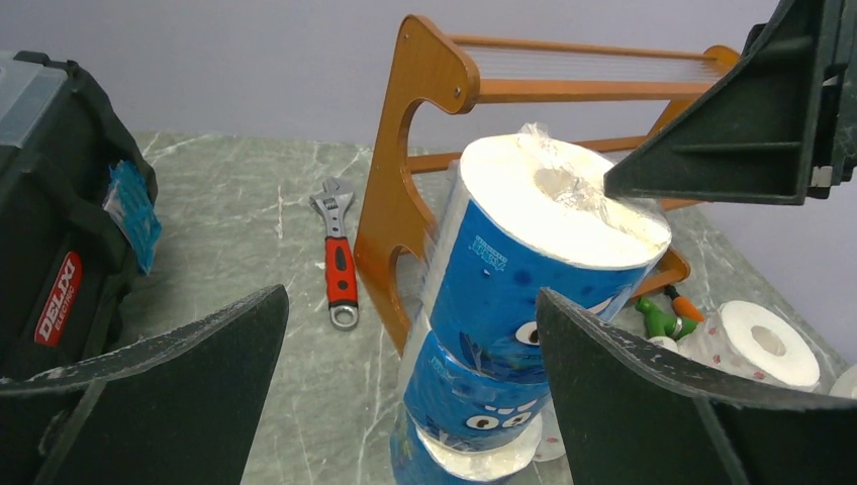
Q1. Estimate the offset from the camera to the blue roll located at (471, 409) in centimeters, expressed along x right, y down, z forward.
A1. (2.8, 10.5, 27.7)

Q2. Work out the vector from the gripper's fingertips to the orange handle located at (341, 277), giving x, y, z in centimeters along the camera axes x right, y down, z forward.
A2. (-9.7, 2.1, 37.1)

